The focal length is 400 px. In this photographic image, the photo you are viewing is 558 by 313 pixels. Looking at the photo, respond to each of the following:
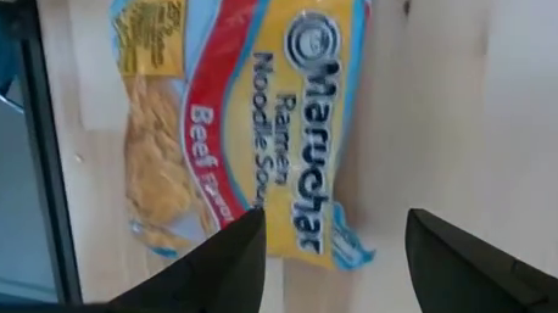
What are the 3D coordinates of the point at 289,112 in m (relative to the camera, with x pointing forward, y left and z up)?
(0.153, -0.004, 0.017)

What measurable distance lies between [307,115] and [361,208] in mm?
65

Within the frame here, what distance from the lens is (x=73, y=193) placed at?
25.1 centimetres

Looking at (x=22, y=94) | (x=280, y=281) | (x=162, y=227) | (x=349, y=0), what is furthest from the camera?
(x=22, y=94)

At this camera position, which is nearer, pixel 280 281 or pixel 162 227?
pixel 162 227

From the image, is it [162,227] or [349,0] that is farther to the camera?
[162,227]

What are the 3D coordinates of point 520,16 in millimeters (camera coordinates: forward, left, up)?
(151, -97, 56)

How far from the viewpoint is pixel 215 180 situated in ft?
0.558

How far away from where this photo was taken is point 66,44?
0.224 meters

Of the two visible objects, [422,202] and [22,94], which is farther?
[22,94]

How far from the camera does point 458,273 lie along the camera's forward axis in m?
0.073

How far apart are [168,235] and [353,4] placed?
132mm

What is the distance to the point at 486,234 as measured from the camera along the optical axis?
0.174 meters

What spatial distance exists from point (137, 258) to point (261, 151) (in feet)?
0.445

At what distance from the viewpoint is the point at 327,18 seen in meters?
0.146

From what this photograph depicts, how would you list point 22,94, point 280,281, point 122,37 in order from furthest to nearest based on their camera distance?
point 22,94
point 280,281
point 122,37

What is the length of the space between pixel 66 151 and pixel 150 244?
0.095 metres

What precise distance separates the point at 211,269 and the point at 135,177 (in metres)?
0.124

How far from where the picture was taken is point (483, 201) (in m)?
0.172

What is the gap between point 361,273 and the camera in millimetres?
199

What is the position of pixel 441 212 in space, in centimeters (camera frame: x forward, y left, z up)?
(17.9, -7.6, -2.6)

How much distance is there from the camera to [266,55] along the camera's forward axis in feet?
0.502

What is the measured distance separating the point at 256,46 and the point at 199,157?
0.052 meters
